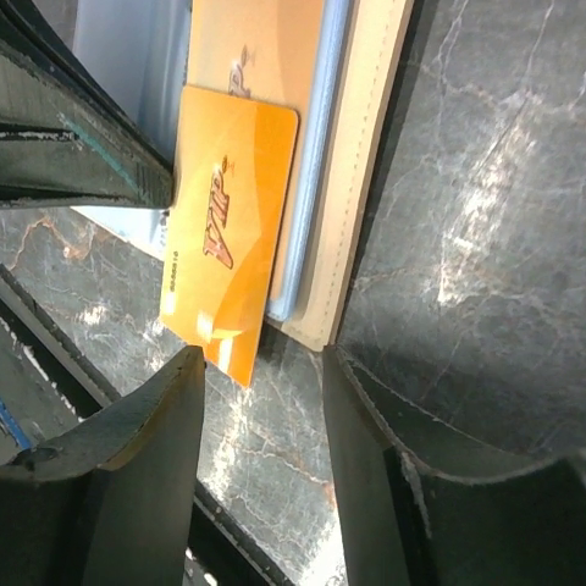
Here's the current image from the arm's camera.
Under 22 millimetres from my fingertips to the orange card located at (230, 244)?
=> no
